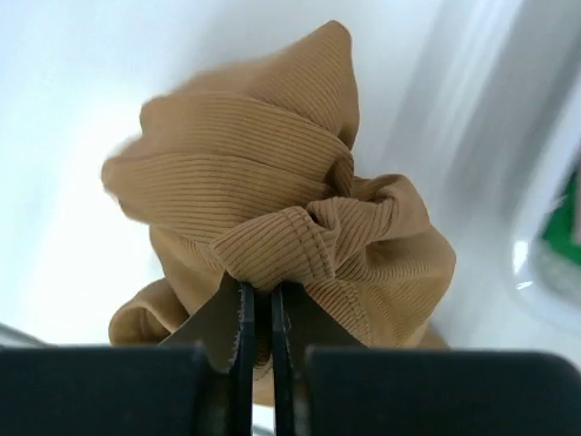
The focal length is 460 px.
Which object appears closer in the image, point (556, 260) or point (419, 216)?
point (419, 216)

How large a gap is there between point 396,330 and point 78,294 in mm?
263

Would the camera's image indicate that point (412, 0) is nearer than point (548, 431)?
No

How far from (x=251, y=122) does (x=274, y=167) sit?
15 millimetres

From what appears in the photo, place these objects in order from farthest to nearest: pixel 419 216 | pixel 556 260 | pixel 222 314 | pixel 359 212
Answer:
pixel 556 260
pixel 419 216
pixel 359 212
pixel 222 314

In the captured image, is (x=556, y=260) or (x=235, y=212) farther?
(x=556, y=260)

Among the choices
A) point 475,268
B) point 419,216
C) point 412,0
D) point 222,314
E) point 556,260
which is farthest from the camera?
point 475,268

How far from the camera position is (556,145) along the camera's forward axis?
0.716ft

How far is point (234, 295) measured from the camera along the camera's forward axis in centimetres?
10.7

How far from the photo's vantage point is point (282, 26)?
0.992 ft

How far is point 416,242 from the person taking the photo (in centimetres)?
15.8

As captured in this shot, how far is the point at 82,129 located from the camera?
0.313m

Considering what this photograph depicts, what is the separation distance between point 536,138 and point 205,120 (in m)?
0.260

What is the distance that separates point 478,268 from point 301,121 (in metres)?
0.243

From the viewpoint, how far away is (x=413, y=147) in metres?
0.318

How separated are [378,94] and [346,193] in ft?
0.601

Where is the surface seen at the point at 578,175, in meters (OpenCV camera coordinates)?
(0.157, -0.023, 0.257)

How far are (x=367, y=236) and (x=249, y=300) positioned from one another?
0.042 m

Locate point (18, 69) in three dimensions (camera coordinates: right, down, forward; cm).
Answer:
(-18.8, -10.3, 30.5)

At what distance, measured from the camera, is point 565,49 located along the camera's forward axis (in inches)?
12.09

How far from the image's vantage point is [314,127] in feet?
0.456

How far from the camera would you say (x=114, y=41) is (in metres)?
0.303

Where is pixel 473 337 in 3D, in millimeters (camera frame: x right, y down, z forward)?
(133, 87, 343)
